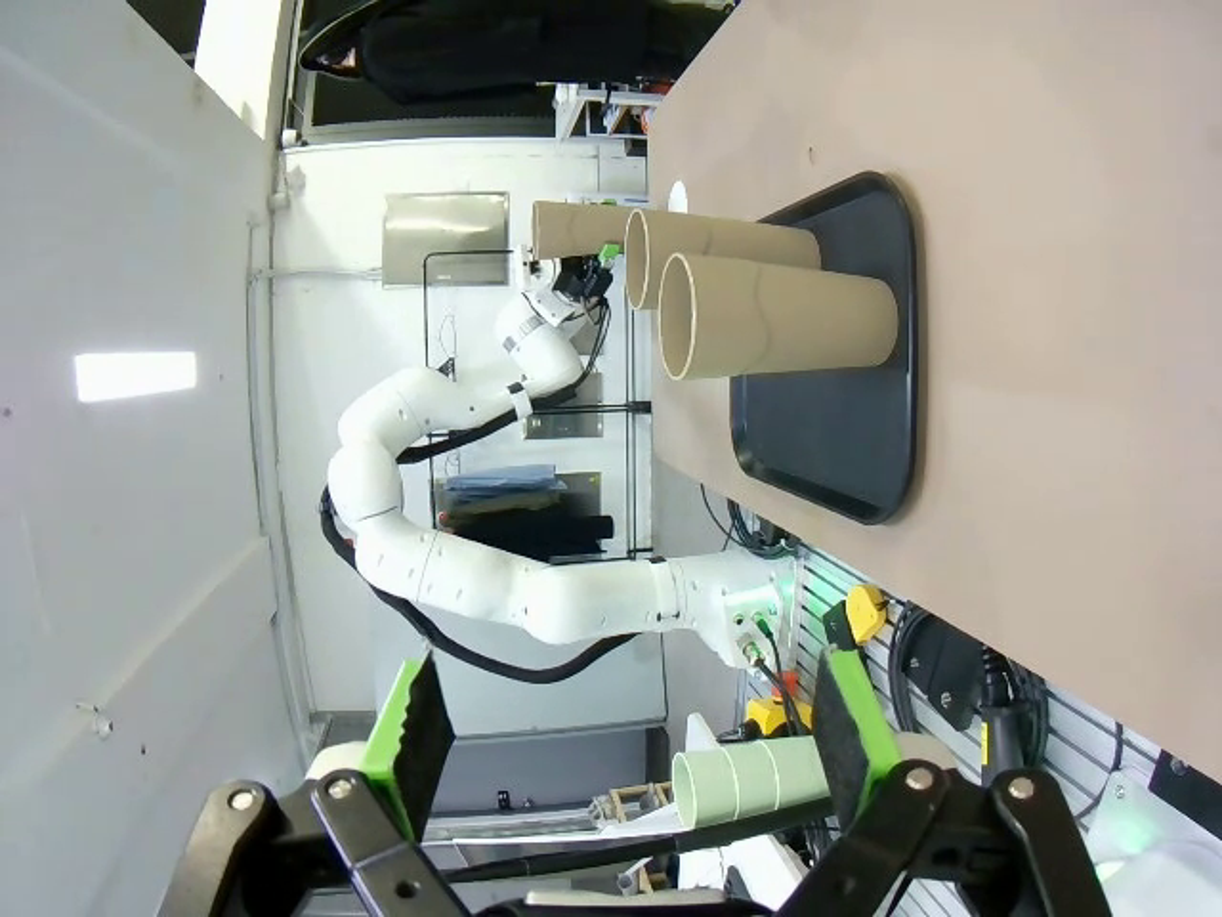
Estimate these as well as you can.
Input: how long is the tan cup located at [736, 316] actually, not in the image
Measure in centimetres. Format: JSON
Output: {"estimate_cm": 17.2}
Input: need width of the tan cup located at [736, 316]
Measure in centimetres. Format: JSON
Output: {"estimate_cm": 7.1}
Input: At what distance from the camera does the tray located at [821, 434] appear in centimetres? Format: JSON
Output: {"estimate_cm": 58.6}
